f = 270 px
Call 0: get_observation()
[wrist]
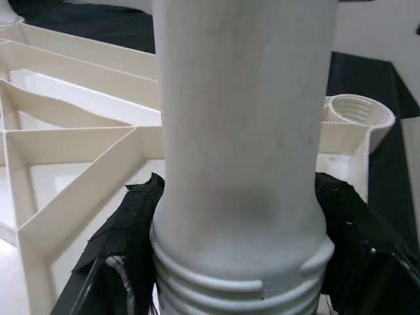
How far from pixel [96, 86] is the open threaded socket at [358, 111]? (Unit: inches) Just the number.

11.1

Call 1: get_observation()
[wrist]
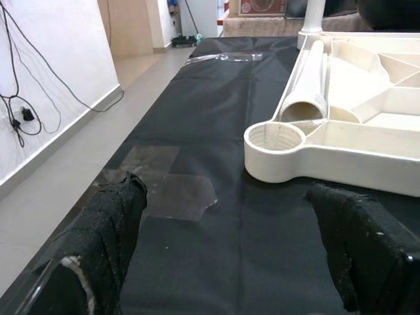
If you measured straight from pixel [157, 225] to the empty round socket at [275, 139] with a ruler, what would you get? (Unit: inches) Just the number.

5.5

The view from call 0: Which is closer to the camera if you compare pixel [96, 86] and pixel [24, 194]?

pixel [24, 194]

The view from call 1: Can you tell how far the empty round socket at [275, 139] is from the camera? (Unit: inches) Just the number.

10.4

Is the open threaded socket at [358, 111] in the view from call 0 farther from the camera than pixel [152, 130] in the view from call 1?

No

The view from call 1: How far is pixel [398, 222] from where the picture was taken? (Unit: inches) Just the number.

2.7

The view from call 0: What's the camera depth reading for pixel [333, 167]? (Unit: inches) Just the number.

9.1

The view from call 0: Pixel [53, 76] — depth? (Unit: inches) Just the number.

12.6

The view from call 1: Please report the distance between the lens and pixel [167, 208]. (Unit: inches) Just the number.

9.2

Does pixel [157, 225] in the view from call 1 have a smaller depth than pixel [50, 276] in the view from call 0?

No

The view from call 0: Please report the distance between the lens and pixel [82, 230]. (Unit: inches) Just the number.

6.8

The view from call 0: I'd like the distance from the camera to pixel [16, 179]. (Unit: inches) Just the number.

6.9

